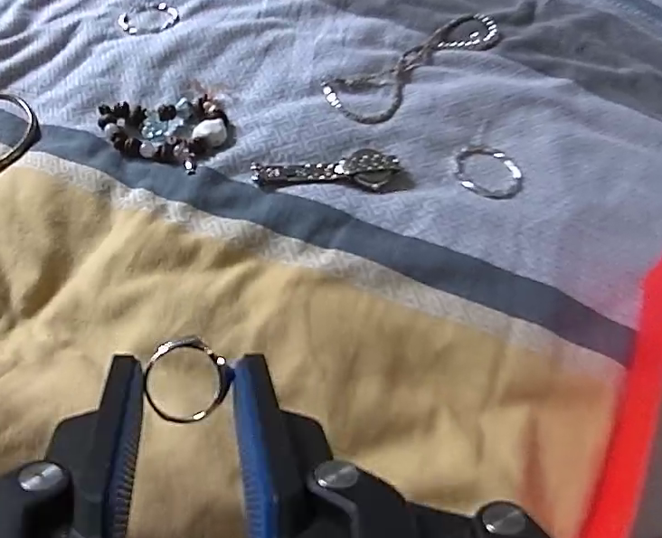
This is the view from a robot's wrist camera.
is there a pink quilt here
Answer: no
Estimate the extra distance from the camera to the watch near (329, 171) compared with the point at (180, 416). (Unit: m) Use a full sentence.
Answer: The depth of the watch near (329, 171) minus the depth of the point at (180, 416) comes out to 0.085 m.
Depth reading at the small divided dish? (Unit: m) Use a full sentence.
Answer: I can't find the small divided dish in this picture.
